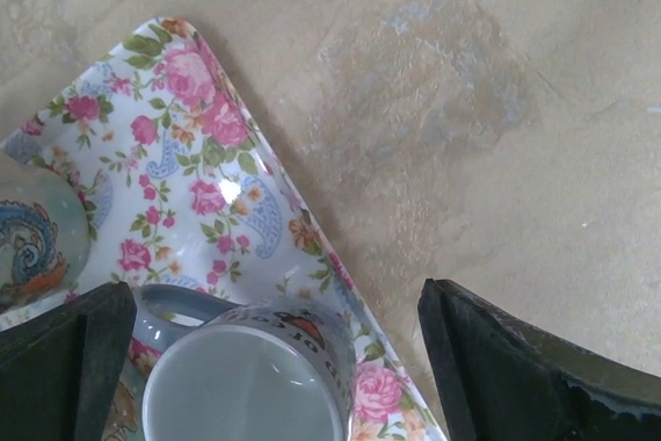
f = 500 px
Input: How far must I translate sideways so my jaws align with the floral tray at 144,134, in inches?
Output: 3.0 in left
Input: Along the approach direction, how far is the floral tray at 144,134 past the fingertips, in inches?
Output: about 4.8 in
